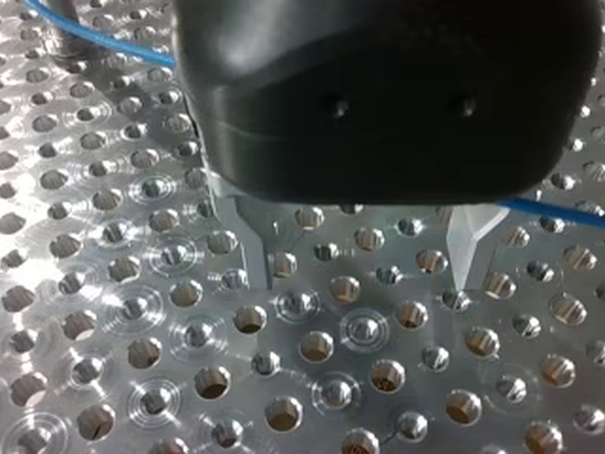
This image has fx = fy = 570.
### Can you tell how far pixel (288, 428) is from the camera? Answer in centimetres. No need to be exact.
14 cm

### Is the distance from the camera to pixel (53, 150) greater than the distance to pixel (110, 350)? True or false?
true

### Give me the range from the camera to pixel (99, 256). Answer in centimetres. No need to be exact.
17 cm

